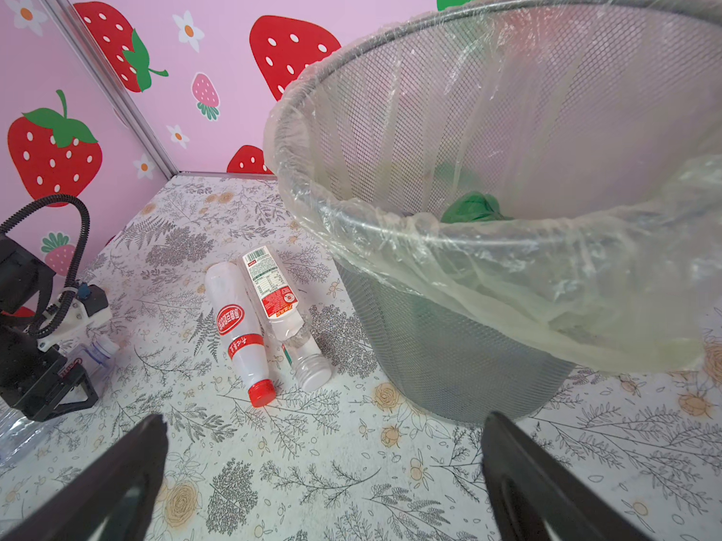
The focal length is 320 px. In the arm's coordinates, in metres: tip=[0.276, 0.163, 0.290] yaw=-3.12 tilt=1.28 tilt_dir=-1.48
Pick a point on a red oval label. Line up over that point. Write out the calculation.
Red oval label: at (231, 315)
Where the gripper would land: below the image
Error right in the image ≈ -0.178 m
Error up in the image ≈ 0.223 m
Image right, in the arm's axes = (cos(yaw), sin(yaw)) = (cos(-3.12), sin(-3.12)) = (-1.000, -0.022)
Image up, in the arm's axes = (-sin(yaw), cos(yaw)) = (0.022, -1.000)
Move = error right × image right + error up × image up = -0.178 × (-1.000, -0.022) + 0.223 × (0.022, -1.000) = (0.183, -0.219) m
New position = tip + move = (0.276, 0.163) + (0.183, -0.219) = (0.459, -0.056) m
Distance to move = √(0.183² + (-0.219)²) = 0.285 m
Already lined up (within 0.02 m)? 0.285 ≥ 0.02, so no
